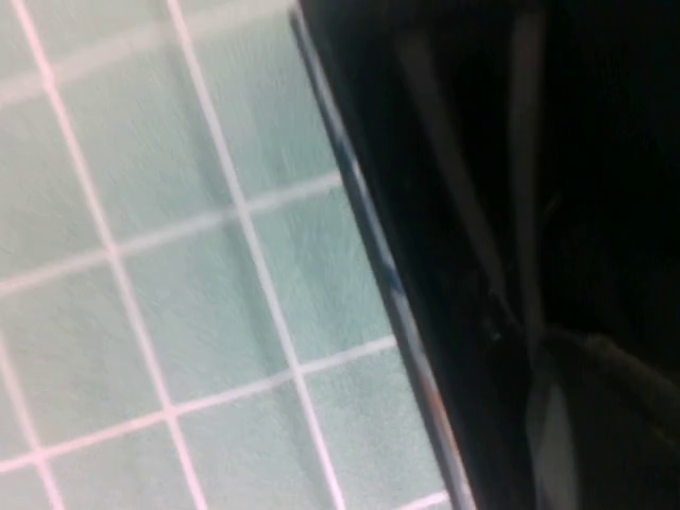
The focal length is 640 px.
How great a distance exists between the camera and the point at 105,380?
196mm

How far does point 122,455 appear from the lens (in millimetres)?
198

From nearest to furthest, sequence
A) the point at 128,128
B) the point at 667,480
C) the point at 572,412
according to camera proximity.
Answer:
the point at 667,480 < the point at 572,412 < the point at 128,128

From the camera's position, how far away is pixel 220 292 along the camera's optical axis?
0.194 m

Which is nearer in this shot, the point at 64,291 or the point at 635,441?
the point at 635,441

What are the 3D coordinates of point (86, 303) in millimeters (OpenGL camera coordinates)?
(-75, -10, -194)

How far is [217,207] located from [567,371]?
12.0 cm

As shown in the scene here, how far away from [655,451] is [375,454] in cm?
12.9

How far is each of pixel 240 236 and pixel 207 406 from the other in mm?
53

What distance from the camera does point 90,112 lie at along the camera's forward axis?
0.620 feet

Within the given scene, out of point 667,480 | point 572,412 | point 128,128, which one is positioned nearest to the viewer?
point 667,480

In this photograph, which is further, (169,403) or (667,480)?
(169,403)

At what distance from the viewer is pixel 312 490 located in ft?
0.653

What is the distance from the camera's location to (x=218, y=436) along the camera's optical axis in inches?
7.78

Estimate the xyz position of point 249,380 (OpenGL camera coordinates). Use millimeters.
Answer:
(-27, -34, -196)

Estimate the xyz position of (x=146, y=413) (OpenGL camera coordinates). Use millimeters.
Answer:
(-58, -44, -197)

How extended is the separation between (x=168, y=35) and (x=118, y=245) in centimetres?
6.4

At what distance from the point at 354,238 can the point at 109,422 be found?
93 mm

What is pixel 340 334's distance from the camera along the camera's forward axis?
196 mm

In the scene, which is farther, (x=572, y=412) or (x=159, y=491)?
(x=159, y=491)

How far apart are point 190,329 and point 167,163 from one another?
5.0 cm

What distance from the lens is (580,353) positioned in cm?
10.7

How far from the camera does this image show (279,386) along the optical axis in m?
0.196
